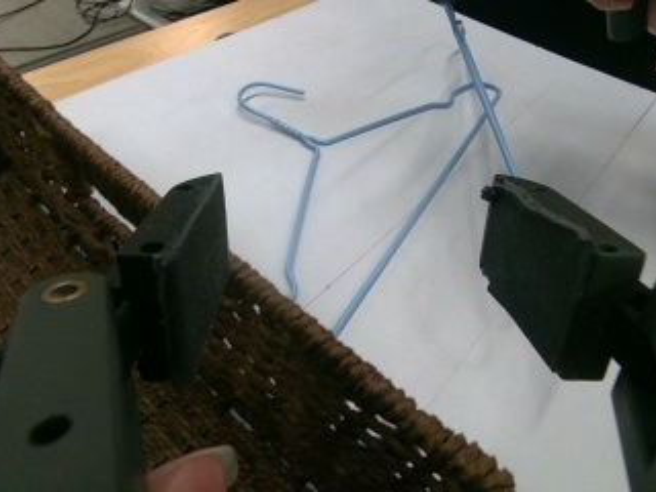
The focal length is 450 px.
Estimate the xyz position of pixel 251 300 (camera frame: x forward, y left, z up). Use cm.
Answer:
(15.3, 2.6, -1.9)

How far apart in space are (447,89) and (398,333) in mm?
295

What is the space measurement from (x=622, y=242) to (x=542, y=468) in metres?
0.198

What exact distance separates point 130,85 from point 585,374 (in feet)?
1.440

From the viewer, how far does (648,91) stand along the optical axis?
48.8 centimetres

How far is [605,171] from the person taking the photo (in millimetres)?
393

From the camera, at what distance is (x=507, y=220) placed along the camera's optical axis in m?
0.106

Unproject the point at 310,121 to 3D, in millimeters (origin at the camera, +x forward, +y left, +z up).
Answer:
(401, 16, 111)

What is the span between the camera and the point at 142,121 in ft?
1.247

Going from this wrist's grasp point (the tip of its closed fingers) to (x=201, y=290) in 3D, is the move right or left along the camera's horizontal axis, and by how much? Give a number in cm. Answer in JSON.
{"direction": "left", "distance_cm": 3.2}

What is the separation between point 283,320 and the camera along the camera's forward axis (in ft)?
0.466

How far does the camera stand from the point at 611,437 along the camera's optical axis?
9.58 inches

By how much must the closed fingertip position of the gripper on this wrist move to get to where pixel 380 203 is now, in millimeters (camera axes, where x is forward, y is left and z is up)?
(235, -35, 28)

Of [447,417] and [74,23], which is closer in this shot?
[447,417]

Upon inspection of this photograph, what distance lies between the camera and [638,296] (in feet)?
0.267

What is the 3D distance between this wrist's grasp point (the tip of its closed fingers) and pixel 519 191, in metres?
0.041

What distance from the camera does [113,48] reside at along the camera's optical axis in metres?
0.491

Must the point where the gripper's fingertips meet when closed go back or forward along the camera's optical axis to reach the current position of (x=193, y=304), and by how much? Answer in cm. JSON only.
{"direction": "back", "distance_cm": 1.9}

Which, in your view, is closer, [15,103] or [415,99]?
[15,103]

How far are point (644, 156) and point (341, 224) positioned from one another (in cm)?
30.5

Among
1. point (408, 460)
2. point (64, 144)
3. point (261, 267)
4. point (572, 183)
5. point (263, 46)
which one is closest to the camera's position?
point (408, 460)

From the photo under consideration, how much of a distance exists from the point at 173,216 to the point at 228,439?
0.545 ft

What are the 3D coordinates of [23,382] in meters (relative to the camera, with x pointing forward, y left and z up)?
(0.056, 0.039, -0.017)

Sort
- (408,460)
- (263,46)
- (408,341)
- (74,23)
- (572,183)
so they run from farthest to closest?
1. (74,23)
2. (263,46)
3. (572,183)
4. (408,341)
5. (408,460)

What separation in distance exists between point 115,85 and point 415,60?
1.011 feet

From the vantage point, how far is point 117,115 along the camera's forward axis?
0.382m

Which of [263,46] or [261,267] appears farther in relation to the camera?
[263,46]
